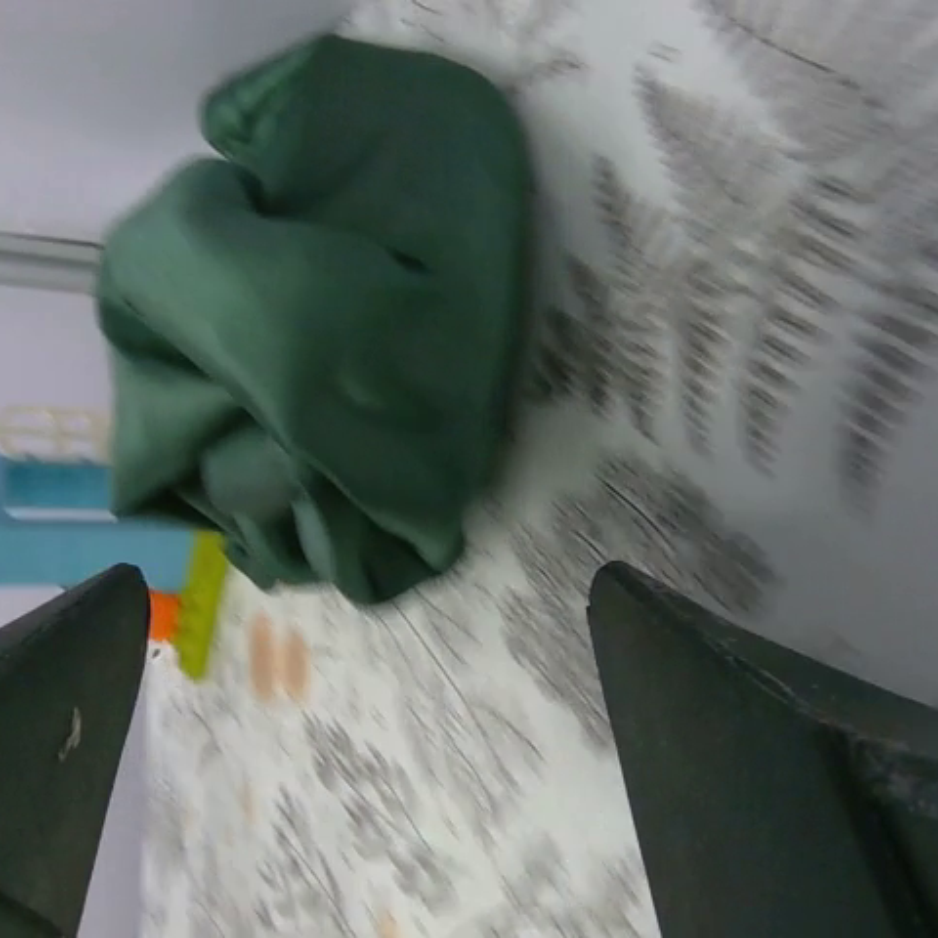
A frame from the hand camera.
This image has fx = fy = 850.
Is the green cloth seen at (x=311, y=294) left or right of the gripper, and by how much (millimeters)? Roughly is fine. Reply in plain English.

For the green cloth seen at (x=311, y=294): 10 mm to the left.

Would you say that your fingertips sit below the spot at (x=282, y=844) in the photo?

No.

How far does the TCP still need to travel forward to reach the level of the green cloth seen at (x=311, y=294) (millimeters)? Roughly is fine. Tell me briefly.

Close to 37 mm.

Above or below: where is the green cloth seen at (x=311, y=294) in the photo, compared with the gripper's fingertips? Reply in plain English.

In the photo, the green cloth seen at (x=311, y=294) is above the gripper's fingertips.

